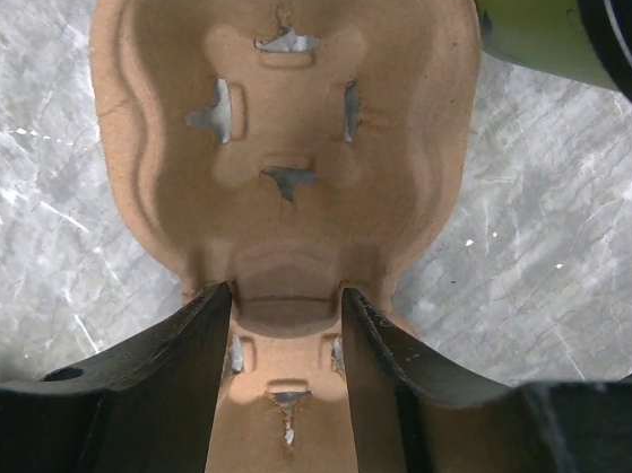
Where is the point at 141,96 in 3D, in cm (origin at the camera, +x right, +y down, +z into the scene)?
(-4.9, -3.9, 12.3)

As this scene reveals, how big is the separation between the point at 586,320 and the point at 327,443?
0.135 meters

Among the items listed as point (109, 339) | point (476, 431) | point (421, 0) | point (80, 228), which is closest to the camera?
point (476, 431)

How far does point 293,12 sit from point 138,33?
1.83 inches

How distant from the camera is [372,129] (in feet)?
0.488

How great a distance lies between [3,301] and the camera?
0.616ft

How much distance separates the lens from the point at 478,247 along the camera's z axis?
193 mm

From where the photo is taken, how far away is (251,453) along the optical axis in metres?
0.196

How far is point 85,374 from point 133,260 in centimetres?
11.9

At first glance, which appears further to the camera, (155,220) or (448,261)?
(448,261)

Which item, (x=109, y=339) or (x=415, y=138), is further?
(x=109, y=339)

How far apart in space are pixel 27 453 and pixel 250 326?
0.105m

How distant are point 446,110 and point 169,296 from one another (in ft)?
0.447

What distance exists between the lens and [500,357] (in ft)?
0.709

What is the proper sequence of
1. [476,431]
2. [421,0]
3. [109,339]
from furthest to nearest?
1. [109,339]
2. [421,0]
3. [476,431]

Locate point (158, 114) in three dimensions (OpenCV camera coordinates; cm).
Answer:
(-4.5, -3.5, 12.7)

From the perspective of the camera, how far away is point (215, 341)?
0.126m

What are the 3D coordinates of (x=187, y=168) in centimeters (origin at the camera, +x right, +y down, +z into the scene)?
(-4.3, -2.2, 14.6)

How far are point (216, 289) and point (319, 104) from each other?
7.6 centimetres

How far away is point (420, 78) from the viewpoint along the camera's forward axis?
0.407ft

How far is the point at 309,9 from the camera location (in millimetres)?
133

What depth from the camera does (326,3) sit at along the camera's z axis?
0.131 meters
